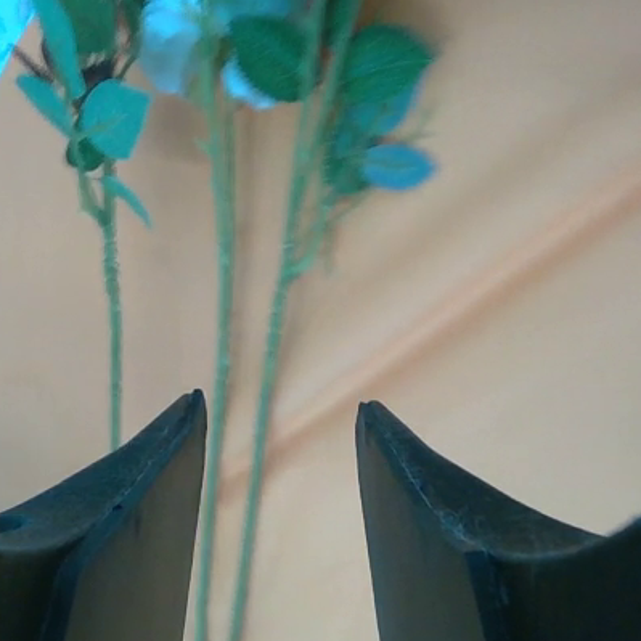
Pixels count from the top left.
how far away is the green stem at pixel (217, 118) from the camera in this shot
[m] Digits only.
0.290
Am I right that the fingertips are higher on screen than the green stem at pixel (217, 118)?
no
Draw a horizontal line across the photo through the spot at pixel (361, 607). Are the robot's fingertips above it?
yes
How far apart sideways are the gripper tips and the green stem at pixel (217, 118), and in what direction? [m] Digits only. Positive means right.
-0.031
